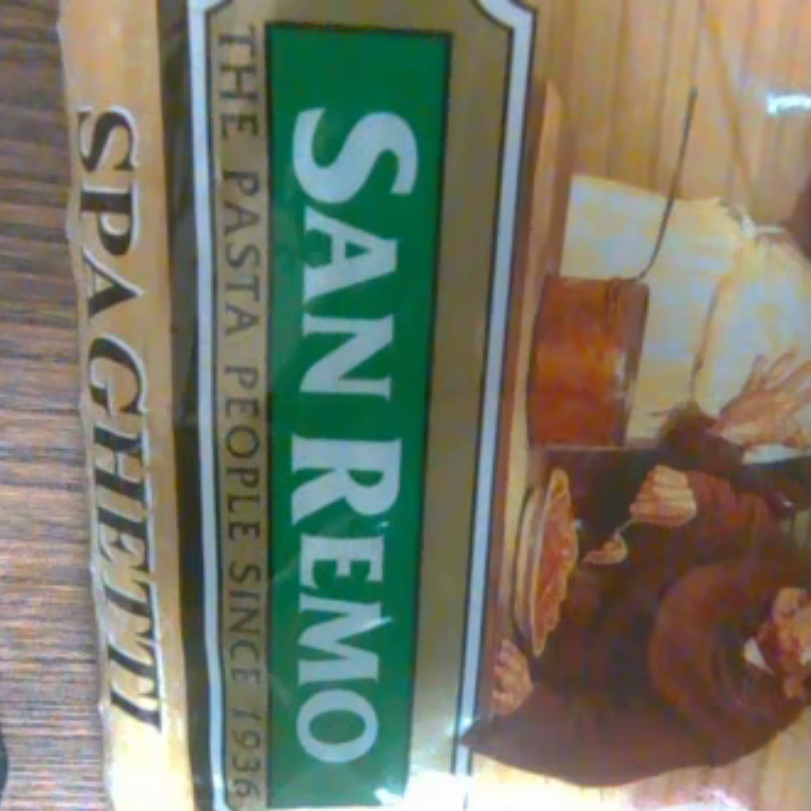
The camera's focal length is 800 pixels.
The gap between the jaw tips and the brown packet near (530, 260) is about 6.0 cm.
